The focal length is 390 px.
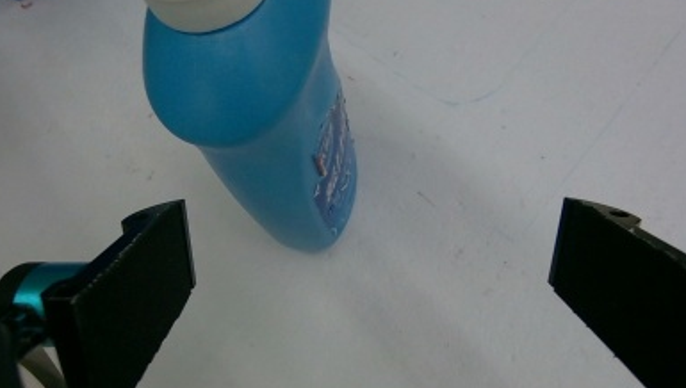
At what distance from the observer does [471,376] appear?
221 mm

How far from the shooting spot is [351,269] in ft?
0.802

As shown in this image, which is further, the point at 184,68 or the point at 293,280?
the point at 293,280

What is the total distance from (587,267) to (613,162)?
8.28 inches

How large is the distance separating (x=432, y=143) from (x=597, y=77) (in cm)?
12.7

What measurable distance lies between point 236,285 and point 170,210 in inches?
6.71

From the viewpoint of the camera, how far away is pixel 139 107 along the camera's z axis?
0.297m

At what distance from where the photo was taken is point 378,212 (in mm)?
255

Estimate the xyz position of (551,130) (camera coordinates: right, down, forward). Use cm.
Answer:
(14.0, -4.3, 26.5)

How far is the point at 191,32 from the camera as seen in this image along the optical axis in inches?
3.62

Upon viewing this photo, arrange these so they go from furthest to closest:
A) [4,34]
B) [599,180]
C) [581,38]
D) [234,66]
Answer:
[4,34]
[581,38]
[599,180]
[234,66]

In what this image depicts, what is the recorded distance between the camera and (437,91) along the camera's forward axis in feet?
0.923

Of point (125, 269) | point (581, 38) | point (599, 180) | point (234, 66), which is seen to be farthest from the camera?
point (581, 38)

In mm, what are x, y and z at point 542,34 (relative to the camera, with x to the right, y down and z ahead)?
(148, -119, 291)

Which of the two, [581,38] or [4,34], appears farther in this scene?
[4,34]

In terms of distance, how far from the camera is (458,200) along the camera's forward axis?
0.834 feet

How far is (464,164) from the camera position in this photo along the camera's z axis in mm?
262

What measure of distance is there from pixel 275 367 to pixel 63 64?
0.998 ft

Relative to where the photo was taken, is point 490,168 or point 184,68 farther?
point 490,168

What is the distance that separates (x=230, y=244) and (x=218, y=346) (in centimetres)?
6.3

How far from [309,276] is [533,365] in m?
0.138

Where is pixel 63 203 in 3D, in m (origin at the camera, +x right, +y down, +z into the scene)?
(-0.205, 0.007, 0.274)

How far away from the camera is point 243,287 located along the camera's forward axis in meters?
0.245
